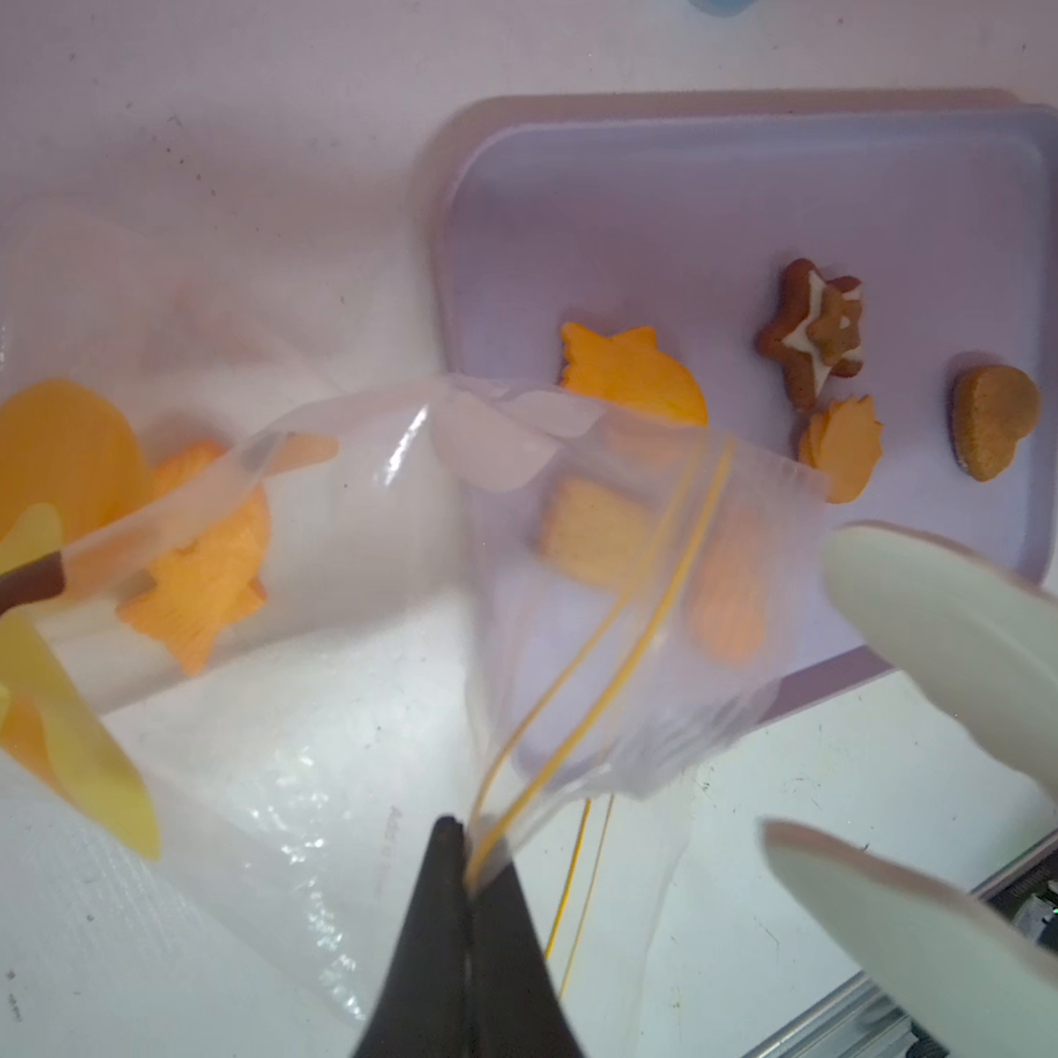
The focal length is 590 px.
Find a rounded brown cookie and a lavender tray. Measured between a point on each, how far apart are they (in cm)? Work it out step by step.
Rounded brown cookie: at (995, 394), depth ≈ 27.6 cm
Lavender tray: at (637, 222), depth ≈ 21.1 cm
Gap across the image ≈ 19.2 cm
Depth gap = 27.6 - 21.1 = 6.5 cm
Distance = √(gap across the image² + depth gap²) = √(19.2² + 6.5²) = 20.3 cm
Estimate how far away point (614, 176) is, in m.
0.205
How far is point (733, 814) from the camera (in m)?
0.279
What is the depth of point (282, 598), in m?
0.190
